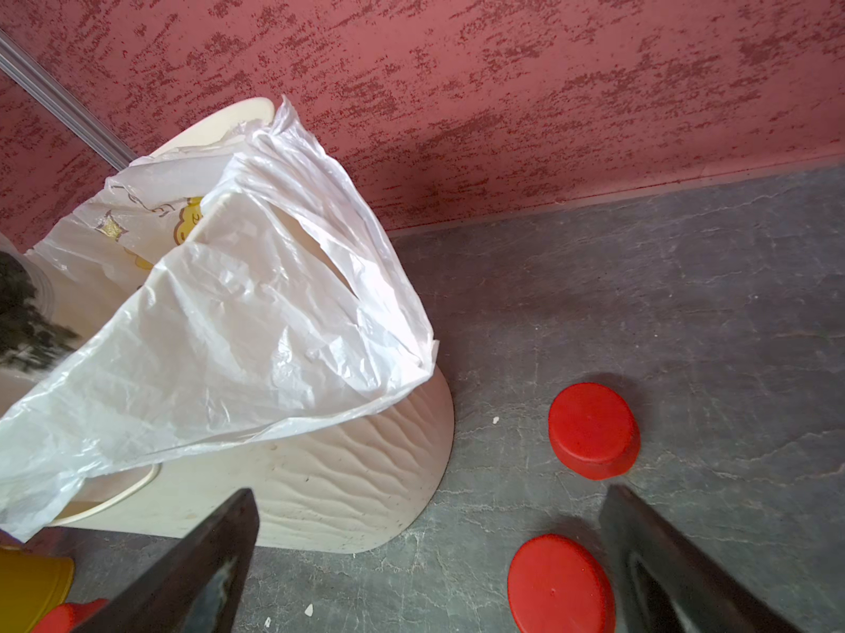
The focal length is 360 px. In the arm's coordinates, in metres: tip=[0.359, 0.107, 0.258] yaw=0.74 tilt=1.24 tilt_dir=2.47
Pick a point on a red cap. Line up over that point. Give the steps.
Red cap: at (592, 425)
Where the gripper would land: (565, 601)
Offset right in the image ≈ 0.048 m
Offset up in the image ≈ 0.104 m
Image right, in the arm's axes = (cos(yaw), sin(yaw)) = (cos(0.74), sin(0.74)) = (0.738, 0.674)
Image up, in the arm's axes = (-sin(yaw), cos(yaw)) = (-0.674, 0.738)
Move = offset right × image right + offset up × image up = 0.048 × (0.738, 0.674) + 0.104 × (-0.674, 0.738) = (-0.035, 0.109) m
Target = tip + move = (0.359, 0.107) + (-0.035, 0.109) = (0.324, 0.216) m
Distance to move = √((-0.035)² + 0.109²) = 0.114 m
Lined up already (within 0.02 m)? 0.114 ≥ 0.02, so no
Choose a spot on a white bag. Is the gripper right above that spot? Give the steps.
White bag: at (268, 337)
Where the gripper would land: (565, 601)
Offset right in the image ≈ -0.067 m
Offset up in the image ≈ 0.067 m
Image right, in the arm's axes = (cos(yaw), sin(yaw)) = (cos(0.74), sin(0.74)) = (0.738, 0.674)
Image up, in the arm's axes = (-sin(yaw), cos(yaw)) = (-0.674, 0.738)
Move = offset right × image right + offset up × image up = -0.067 × (0.738, 0.674) + 0.067 × (-0.674, 0.738) = (-0.095, 0.004) m
Target = tip + move = (0.359, 0.107) + (-0.095, 0.004) = (0.264, 0.111) m
Distance to move = √((-0.095)² + 0.004²) = 0.095 m
Lined up (within 0.02 m)? 0.095 ≥ 0.02, so no
